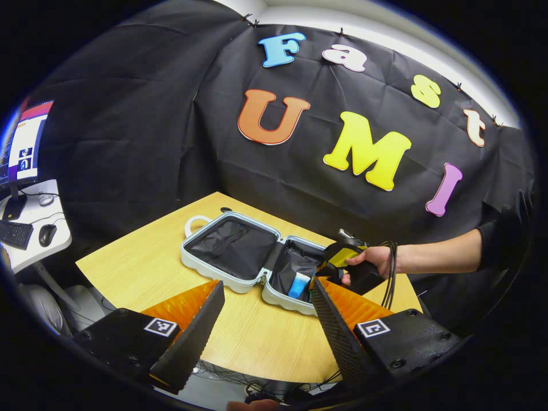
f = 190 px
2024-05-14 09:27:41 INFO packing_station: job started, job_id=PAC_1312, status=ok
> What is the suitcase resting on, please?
The suitcase is resting on a light wooden table.
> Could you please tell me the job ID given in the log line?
The job ID in the log line is PAC_1312.
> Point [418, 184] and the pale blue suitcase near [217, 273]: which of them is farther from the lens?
point [418, 184]
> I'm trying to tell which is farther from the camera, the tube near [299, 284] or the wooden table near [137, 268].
tube
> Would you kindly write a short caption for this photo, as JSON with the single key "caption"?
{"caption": "A fisheye view of an open suitcase, with a hand reaching in from the right"}
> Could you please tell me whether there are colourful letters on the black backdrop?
Yes, there are colourful letters on the black backdrop.
